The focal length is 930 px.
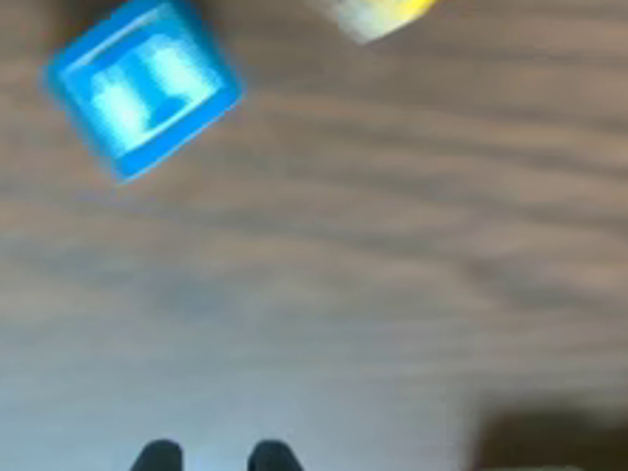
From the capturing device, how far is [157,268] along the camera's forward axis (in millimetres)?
223

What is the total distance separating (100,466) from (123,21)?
0.354ft

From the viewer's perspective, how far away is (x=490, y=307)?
0.790 ft

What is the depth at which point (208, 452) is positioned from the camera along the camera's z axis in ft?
0.752

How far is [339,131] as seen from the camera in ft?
0.751

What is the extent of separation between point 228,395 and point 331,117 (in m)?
0.073

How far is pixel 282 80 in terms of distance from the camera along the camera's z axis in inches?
8.86

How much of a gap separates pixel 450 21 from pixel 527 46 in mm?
21

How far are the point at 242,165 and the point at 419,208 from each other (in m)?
0.045

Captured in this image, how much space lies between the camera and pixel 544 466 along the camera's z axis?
24.7 cm

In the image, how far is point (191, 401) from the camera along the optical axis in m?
0.227

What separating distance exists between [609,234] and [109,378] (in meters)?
0.131

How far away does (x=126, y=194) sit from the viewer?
22.0 centimetres

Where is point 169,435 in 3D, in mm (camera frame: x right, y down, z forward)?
(-36, 49, 227)

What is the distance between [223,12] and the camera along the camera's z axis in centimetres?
22.1

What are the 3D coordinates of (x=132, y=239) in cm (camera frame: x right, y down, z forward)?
(-4.4, 0.1, 22.1)

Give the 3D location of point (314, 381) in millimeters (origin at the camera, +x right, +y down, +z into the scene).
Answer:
(-1, 36, 233)
